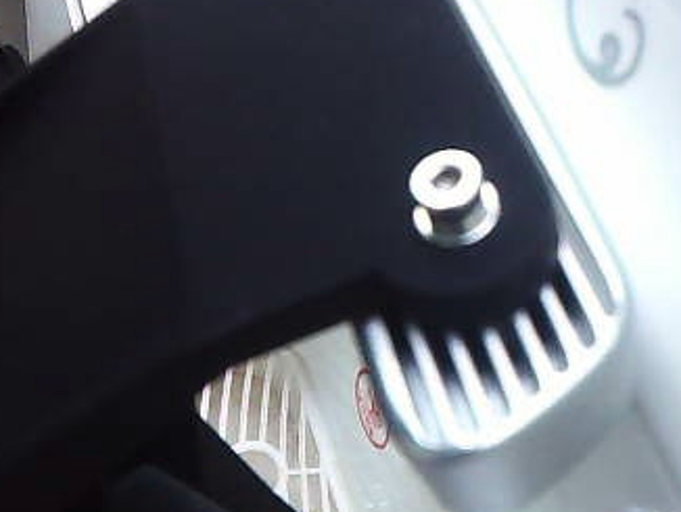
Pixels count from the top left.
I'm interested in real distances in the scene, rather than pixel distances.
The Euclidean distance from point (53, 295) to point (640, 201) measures 6.1 cm.
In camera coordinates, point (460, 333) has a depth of 7.9 cm.
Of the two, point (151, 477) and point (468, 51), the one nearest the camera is point (468, 51).
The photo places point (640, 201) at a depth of 10.1 cm.
